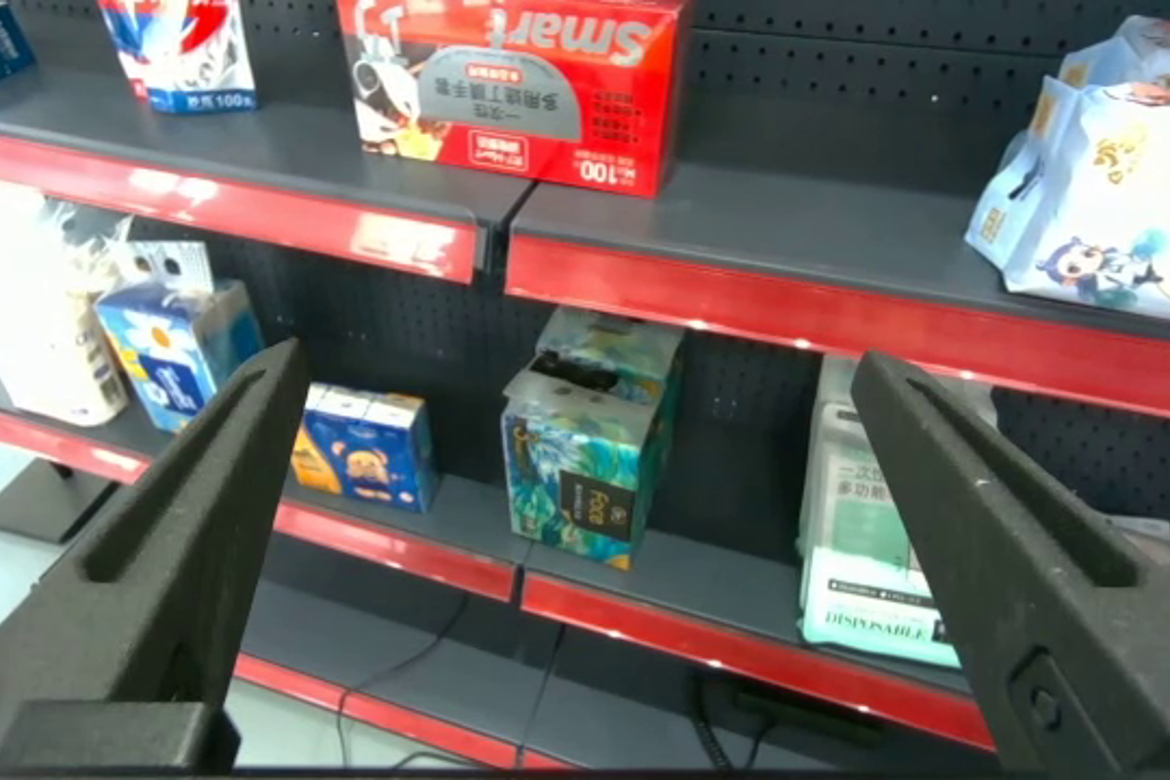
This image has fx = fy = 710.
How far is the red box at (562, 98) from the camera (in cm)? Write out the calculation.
Real size ≈ 23.1 cm
Opposite edges: (356, 98), (677, 98)
Apparent size = 677 − 356 = 321 px
Distance from the camera = focal length × real size ÷ apparent size = 710 × 23.1 ÷ 321 = 51.1 cm
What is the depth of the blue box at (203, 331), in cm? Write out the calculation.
Real size ≈ 14.6 cm
Opposite edges: (127, 370), (249, 309)
Apparent size = √((249 − 127)² + (370 − 309)²) = 136 px
Distance from the camera = focal length × real size ÷ apparent size = 710 × 14.6 ÷ 136 = 76.2 cm
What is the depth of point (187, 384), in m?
0.758
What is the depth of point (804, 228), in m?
0.462
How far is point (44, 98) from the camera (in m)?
0.619
